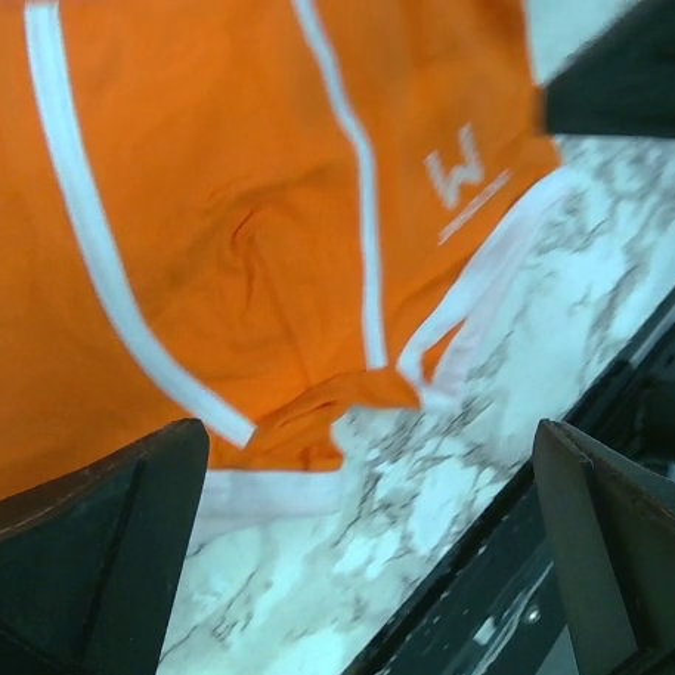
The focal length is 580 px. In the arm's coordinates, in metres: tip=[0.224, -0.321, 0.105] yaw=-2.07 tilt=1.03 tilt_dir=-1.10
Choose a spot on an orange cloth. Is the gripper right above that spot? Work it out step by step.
Orange cloth: pixel (204, 210)
Spot straight below the gripper: (218, 399)
Error right in the picture ≈ -0.003 m
Error up in the picture ≈ 0.067 m
Picture right, in the arm's axes = (cos(yaw), sin(yaw)) = (cos(-2.07), sin(-2.07)) = (-0.479, -0.878)
Picture up, in the arm's axes = (-sin(yaw), cos(yaw)) = (0.878, -0.479)
Move = error right × picture right + error up × picture up = -0.003 × (-0.479, -0.878) + 0.067 × (0.878, -0.479) = (0.060, -0.029) m
Target = tip + move = (0.224, -0.321) + (0.060, -0.029) = (0.284, -0.350) m
Distance to move = √(0.060² + (-0.029)²) = 0.067 m
Lined up (within 0.02 m)? 0.067 ≥ 0.02, so no
